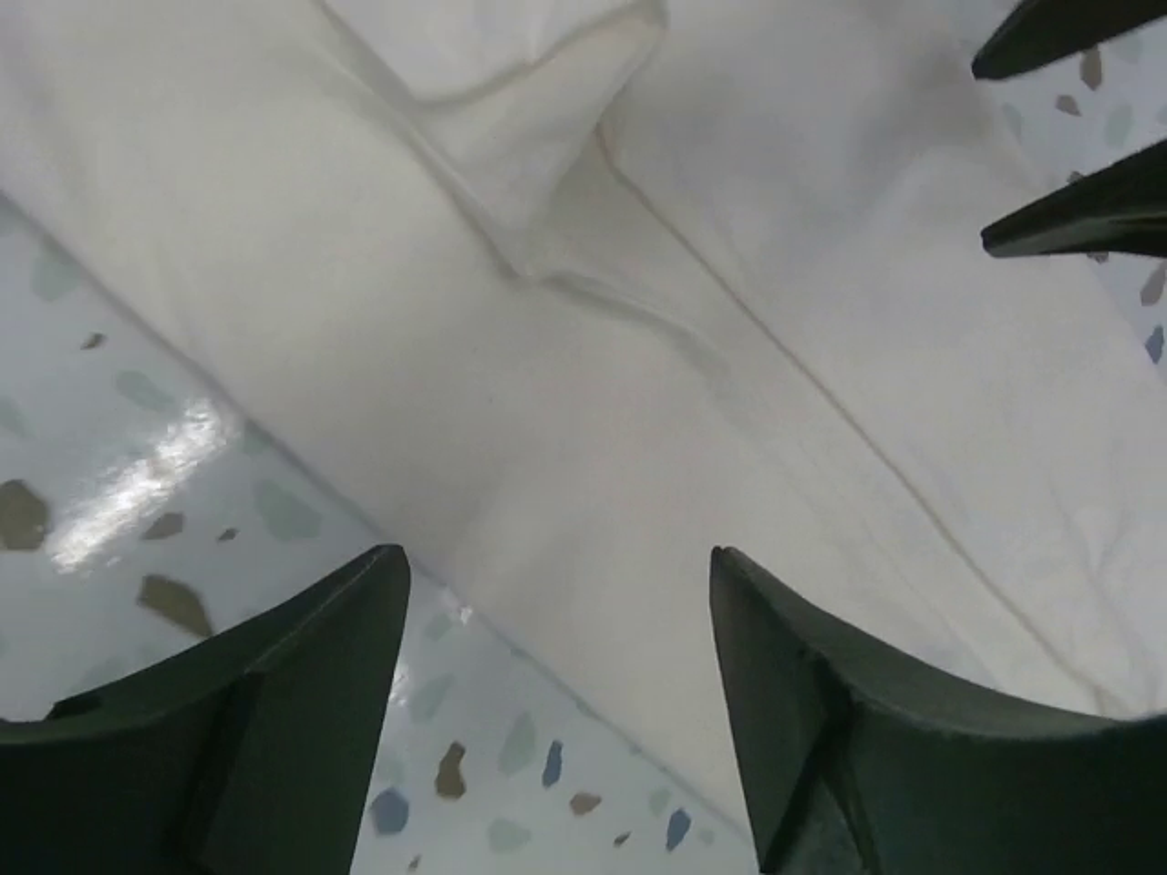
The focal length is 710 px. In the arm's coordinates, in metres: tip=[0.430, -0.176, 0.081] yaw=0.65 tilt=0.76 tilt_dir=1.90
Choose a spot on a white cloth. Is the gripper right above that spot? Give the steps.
White cloth: pixel (934, 456)
Going straight down, the gripper lands at: (494, 492)
Gap right in the image ≈ 0.169 m
Gap up in the image ≈ 0.005 m
Image right, in the arm's axes = (cos(yaw), sin(yaw)) = (cos(0.65), sin(0.65)) = (0.796, 0.605)
Image up, in the arm's axes = (-sin(yaw), cos(yaw)) = (-0.605, 0.796)
Move = gap right · image right + gap up · image up = 0.169 · (0.796, 0.605) + 0.005 · (-0.605, 0.796) = (0.131, 0.106) m
New position = tip + move = (0.430, -0.176) + (0.131, 0.106) = (0.561, -0.070) m
Distance to move = √(0.131² + 0.106²) = 0.169 m
Lined up (within 0.02 m)? 0.169 ≥ 0.02, so no
